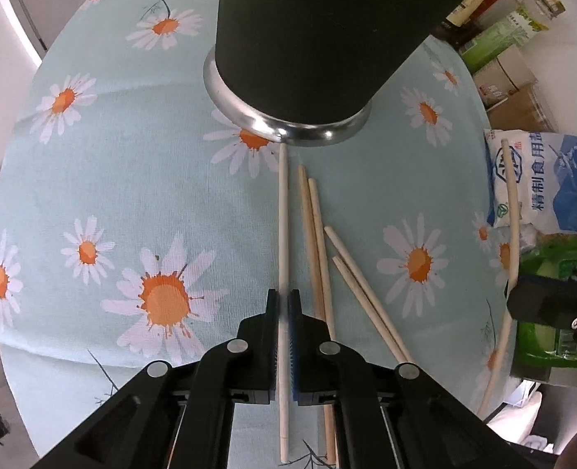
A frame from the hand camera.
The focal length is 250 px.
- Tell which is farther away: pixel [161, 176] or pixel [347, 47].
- Pixel [161, 176].
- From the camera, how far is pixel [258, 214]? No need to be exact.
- Around 133 mm.
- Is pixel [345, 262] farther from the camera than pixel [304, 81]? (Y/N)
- Y.
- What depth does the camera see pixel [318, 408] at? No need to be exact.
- Around 125 mm.
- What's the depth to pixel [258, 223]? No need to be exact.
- Around 132 mm.
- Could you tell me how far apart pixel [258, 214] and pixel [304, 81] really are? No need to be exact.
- Around 71 mm.
